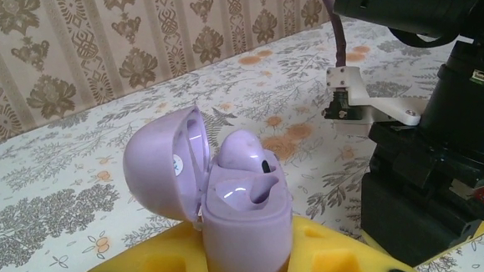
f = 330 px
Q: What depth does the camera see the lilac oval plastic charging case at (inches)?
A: Estimated at 3.0 inches.
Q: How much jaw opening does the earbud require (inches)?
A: I'd say 0.5 inches.
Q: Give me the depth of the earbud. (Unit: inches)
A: Approximately 3.5 inches.
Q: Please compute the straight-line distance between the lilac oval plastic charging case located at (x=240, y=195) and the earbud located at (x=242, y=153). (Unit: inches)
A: The distance is about 0.6 inches.
